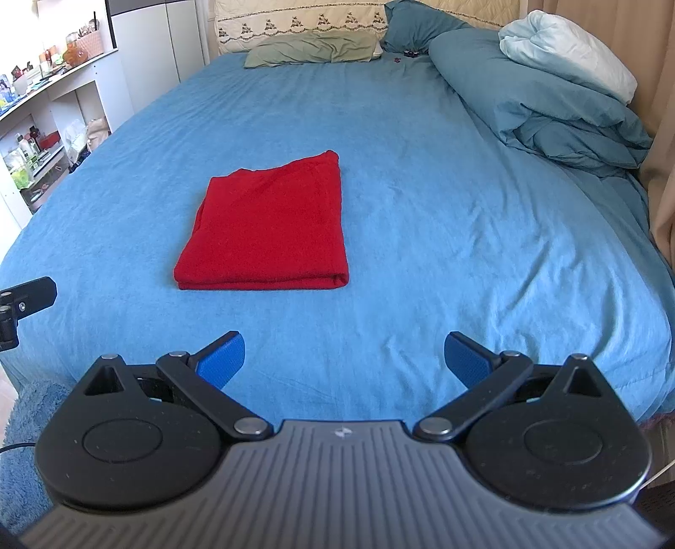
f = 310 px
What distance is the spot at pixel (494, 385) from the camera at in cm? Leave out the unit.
7.0
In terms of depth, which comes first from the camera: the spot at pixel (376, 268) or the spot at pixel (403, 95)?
spot at pixel (376, 268)
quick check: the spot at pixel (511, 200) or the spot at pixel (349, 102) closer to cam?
spot at pixel (511, 200)
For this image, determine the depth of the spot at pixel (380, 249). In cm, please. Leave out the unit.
44.2
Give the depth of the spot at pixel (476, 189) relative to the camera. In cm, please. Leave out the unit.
54.5
